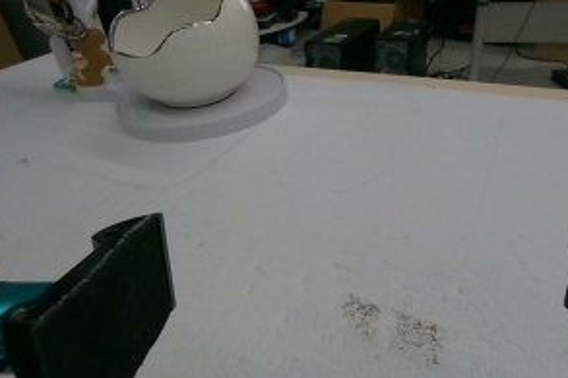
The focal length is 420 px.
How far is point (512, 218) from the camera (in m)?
0.254
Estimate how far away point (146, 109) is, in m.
0.398
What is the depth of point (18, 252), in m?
0.261
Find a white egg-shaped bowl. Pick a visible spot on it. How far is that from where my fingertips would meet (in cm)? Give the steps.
Where the fingertips would meet: pixel (356, 237), depth ≈ 11.2 cm
White egg-shaped bowl: pixel (183, 39), depth ≈ 33.1 cm
Ahead = object depth - fingertip depth = 33.1 - 11.2 = 21.9 cm
Right of the fingertips ≈ -11.9 cm
Down from the fingertips ≈ -14.3 cm
Straight-line distance = √(ahead² + right² + down²) = √(21.9² + (-11.9)² + (-14.3)²) = 28.7 cm
